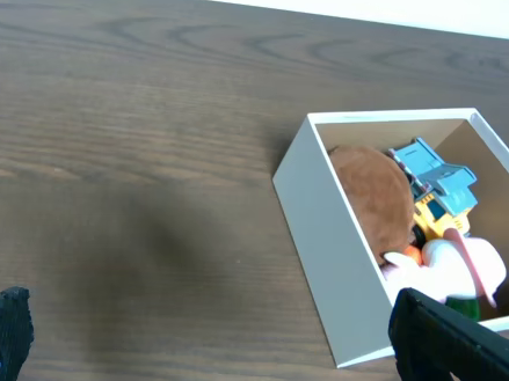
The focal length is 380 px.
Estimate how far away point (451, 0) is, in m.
0.605
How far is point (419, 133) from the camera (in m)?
0.371
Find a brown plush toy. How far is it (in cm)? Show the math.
Location: (371, 176)
Edge pixels: (358, 146), (404, 248)
Span in pixels = √((404 - 358)² + (248 - 146)²) = 112 px
Real span ≈ 9.4 cm
Depth = focal length · real span / span in pixels = 380 · 9.4 / 112 = 31.9 cm
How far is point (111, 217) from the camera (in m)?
0.347
